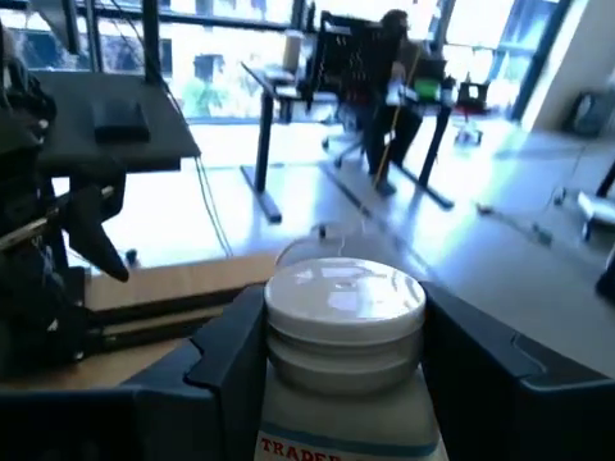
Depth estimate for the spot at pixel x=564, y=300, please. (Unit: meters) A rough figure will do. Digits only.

2.3

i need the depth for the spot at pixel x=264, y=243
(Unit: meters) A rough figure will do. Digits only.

2.3

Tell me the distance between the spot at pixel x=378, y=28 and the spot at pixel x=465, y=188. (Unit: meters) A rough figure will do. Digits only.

1.6

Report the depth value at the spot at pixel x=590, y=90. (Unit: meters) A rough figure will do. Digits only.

4.7

